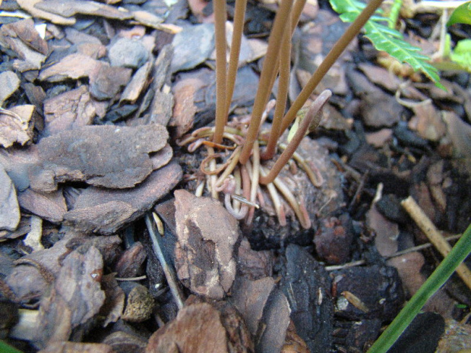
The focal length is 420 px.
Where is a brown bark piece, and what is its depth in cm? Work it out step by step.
Location: (99, 156)
Endpoints: (30, 175), (165, 143)
Size in pixels = √((165 − 30)² + (175 − 143)²) = 139 px
Actual size ≈ 5.4 cm
Distance from the camera = focal length × actual size ÷ size in pixels = 420 × 5.4 ÷ 139 = 16.3 cm
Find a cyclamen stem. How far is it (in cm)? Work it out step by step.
Location: (298, 136)
Endpoints: (265, 184), (329, 90)
Size in pixels = √((329 − 265)² + (184 − 90)²) = 114 px
Actual size ≈ 3.9 cm
Distance from the camera = focal length × actual size ÷ size in pixels = 420 × 3.9 ÷ 114 = 14.4 cm
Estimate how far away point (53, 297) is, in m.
0.129
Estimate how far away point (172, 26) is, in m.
0.225
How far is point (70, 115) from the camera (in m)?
0.180
